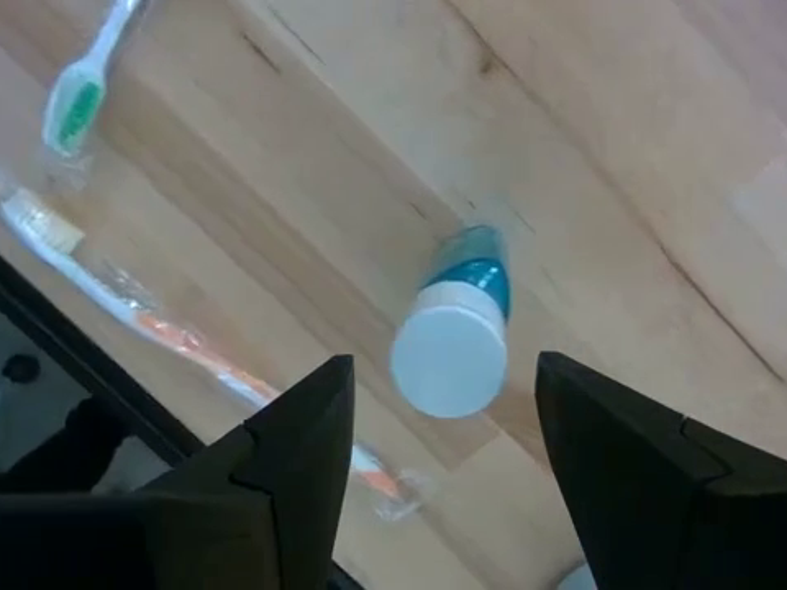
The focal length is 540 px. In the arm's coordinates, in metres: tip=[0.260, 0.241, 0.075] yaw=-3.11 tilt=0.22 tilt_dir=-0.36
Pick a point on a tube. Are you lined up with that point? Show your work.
Tube: at (458, 336)
Where the gripper would land: (457, 381)
Error right in the picture ≈ 0.001 m
Error up in the picture ≈ 0.013 m
Picture right, in the arm's axes = (cos(yaw), sin(yaw)) = (cos(-3.11), sin(-3.11)) = (-1.000, -0.032)
Picture up, in the arm's axes = (-sin(yaw), cos(yaw)) = (0.032, -1.000)
Move = error right * picture right + error up * picture up = 0.001 * (-1.000, -0.032) + 0.013 * (0.032, -1.000) = (-0.001, -0.013) m
Target = tip + move = (0.260, 0.241) + (-0.001, -0.013) = (0.259, 0.228) m
Distance to move = sqrt((-0.001)^2 + (-0.013)^2) = 0.013 m
Lined up (within 0.02 m)? 0.013 < 0.02, so yes
